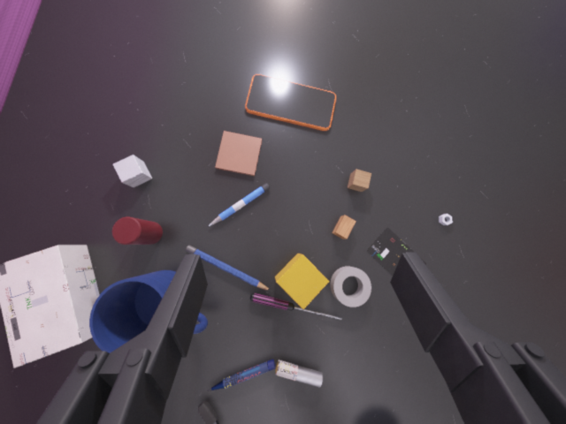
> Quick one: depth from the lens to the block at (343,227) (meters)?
0.353 m
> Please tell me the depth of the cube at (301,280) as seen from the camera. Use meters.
0.308 m
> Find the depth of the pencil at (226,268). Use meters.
0.344 m
